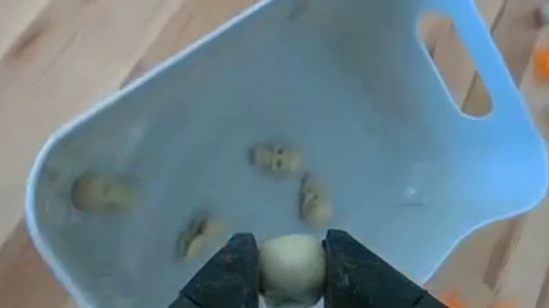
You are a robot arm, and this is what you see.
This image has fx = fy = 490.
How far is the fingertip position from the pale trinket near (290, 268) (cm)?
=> Approx. 1.4 centimetres.
